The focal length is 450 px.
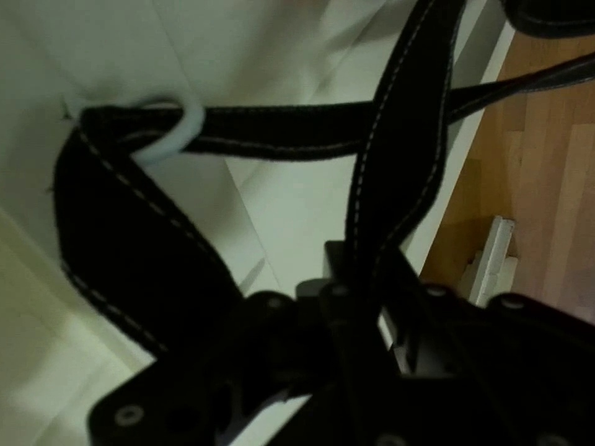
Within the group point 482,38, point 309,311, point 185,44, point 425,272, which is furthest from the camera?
point 425,272

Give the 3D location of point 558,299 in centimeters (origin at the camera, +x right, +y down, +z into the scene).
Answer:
(100.6, 29.6, 180.7)

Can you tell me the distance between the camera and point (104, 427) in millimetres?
77

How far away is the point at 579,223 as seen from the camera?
1514 millimetres

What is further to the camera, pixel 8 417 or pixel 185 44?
pixel 185 44

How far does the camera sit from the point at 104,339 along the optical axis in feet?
0.633

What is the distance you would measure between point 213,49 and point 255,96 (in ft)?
0.140

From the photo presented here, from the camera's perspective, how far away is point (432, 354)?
11.1 cm

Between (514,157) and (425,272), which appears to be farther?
(425,272)

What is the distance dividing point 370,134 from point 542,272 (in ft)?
6.019

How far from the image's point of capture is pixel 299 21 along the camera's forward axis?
0.277m

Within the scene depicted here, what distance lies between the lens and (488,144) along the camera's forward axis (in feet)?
4.787

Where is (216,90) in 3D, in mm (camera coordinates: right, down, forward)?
(-41, -66, 226)

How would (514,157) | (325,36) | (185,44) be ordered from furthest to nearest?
1. (514,157)
2. (325,36)
3. (185,44)

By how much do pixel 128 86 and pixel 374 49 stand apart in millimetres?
264

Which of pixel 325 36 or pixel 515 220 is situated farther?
pixel 515 220

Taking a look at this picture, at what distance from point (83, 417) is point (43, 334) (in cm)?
4.9

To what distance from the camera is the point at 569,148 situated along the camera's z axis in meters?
1.350

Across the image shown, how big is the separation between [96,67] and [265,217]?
0.134 metres

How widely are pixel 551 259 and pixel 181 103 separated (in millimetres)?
1784

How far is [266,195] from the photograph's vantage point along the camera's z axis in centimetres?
26.1

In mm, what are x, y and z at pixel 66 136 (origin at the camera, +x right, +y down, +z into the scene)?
(-75, -28, 144)

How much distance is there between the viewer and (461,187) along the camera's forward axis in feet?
5.341
